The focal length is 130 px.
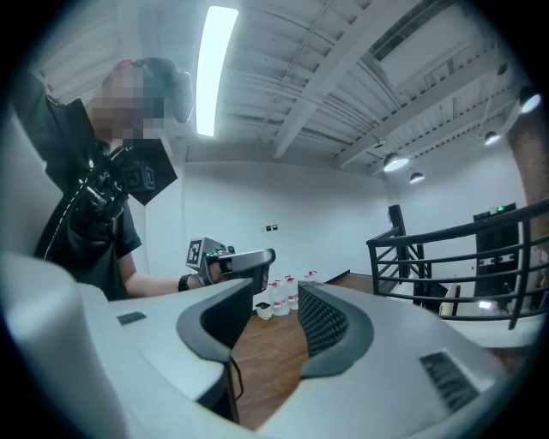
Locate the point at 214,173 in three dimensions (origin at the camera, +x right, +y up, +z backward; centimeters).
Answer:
(-96.9, 69.2, -194.1)

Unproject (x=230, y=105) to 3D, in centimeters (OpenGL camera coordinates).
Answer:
(-60.0, 149.6, -139.2)

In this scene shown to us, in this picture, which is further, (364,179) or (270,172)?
(364,179)

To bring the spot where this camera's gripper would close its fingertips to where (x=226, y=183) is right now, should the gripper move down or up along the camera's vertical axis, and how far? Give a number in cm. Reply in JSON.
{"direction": "up", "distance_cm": 59.1}

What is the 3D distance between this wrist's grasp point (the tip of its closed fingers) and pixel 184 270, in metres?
1.90

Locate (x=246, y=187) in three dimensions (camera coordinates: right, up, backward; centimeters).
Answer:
(-46.7, 48.3, -210.7)

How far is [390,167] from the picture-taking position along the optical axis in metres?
1.83

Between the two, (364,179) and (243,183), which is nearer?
(243,183)

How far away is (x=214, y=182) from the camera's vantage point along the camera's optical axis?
1.92 m

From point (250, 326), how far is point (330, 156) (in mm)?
3865

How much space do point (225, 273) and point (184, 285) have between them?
106 mm

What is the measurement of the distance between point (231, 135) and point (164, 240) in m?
1.92

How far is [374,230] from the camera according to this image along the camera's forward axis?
10.293ft

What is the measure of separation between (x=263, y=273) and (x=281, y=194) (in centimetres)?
214.6

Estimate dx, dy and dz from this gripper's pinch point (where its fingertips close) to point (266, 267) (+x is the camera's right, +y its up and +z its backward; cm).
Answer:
(-1.0, -5.5, -15.2)

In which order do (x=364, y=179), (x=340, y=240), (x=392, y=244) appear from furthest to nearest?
(x=364, y=179), (x=340, y=240), (x=392, y=244)

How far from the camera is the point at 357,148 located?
2.48 metres

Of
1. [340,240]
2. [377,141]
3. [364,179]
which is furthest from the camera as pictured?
[364,179]

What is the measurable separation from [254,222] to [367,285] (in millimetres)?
2230

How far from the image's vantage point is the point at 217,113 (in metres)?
1.46

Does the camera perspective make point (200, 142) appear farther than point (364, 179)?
No

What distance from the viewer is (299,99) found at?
1.11 m

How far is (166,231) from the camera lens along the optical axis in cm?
145.0

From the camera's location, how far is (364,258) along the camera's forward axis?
2.79 m

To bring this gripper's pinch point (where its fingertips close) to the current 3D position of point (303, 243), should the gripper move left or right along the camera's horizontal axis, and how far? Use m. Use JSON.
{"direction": "right", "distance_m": 0.526}

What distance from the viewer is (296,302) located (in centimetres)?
175.9

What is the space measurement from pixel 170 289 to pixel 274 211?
6.687 ft
